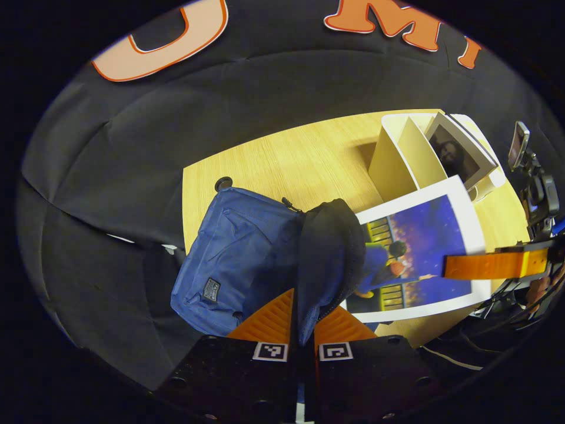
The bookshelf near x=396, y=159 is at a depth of 25 centimetres.
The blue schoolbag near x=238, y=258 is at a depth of 32 centimetres.
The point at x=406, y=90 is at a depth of 38 centimetres.
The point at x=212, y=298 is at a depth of 29 centimetres.
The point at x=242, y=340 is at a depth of 7 centimetres.
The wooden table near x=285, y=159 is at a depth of 51 centimetres.
